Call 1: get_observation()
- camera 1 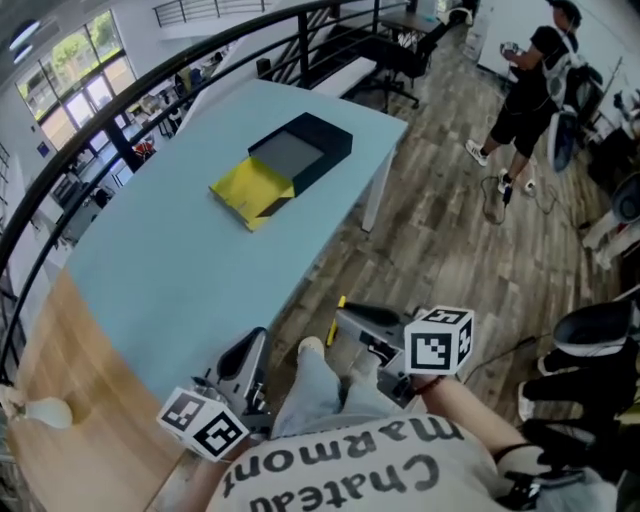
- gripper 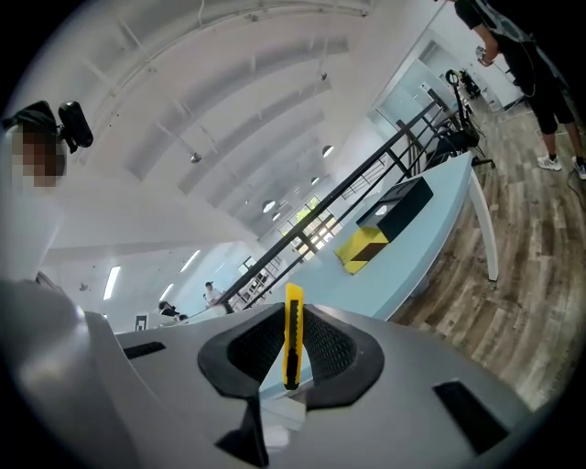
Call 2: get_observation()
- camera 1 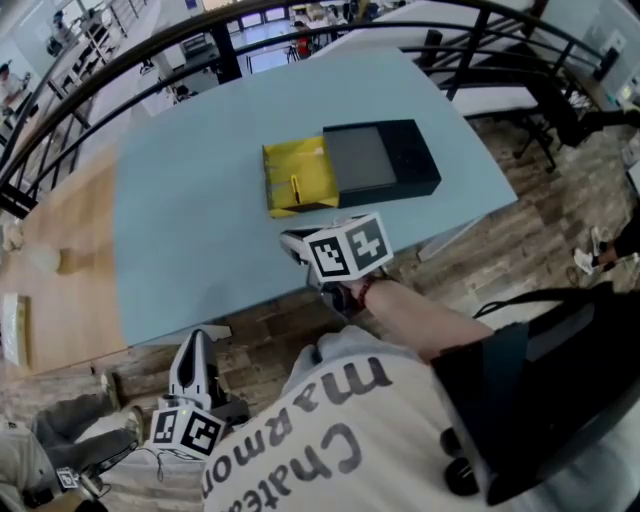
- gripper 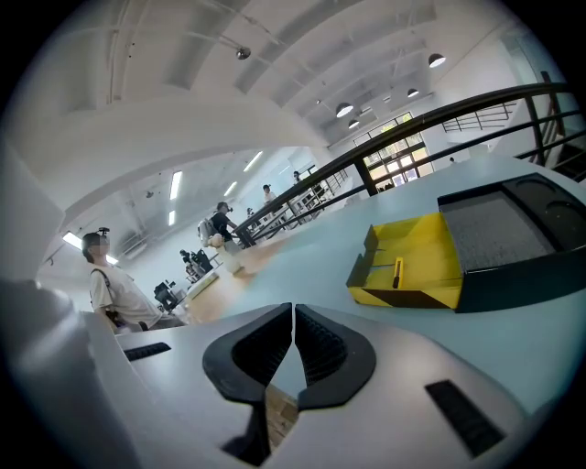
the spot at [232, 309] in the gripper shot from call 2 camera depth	18.6 inches
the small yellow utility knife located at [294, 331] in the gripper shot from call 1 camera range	3.8 inches
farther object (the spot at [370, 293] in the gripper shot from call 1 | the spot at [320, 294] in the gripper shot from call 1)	the spot at [320, 294] in the gripper shot from call 1
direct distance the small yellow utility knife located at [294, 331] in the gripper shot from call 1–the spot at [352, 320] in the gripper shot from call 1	1.9 inches
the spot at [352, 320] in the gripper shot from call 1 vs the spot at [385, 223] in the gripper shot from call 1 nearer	the spot at [352, 320] in the gripper shot from call 1
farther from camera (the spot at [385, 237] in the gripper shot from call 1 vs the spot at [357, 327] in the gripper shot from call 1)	the spot at [385, 237] in the gripper shot from call 1
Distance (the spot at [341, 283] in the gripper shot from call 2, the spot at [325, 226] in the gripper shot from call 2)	16.3 inches
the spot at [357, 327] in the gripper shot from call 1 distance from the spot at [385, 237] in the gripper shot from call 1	16.7 inches
